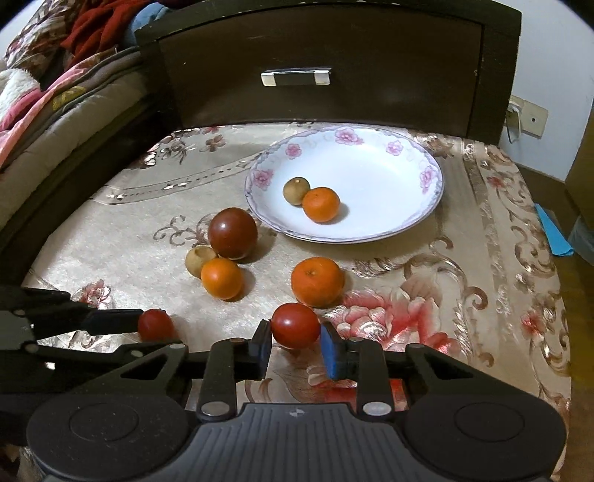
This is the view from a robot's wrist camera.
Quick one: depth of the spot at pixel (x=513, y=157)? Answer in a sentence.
The spot at pixel (x=513, y=157) has a depth from the camera of 21.7 inches.
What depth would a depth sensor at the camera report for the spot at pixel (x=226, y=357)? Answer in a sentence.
From where the picture was taken, the spot at pixel (x=226, y=357) is about 3.2 inches away.
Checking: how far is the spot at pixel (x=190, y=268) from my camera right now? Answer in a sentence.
The distance from the camera to the spot at pixel (x=190, y=268) comes out to 8.3 inches.
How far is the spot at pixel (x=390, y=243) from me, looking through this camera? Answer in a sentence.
The spot at pixel (x=390, y=243) has a depth from the camera of 8.4 inches.
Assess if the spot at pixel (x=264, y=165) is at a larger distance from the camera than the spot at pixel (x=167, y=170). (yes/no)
No
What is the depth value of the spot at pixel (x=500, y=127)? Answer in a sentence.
The photo places the spot at pixel (x=500, y=127) at a depth of 9.6 inches.
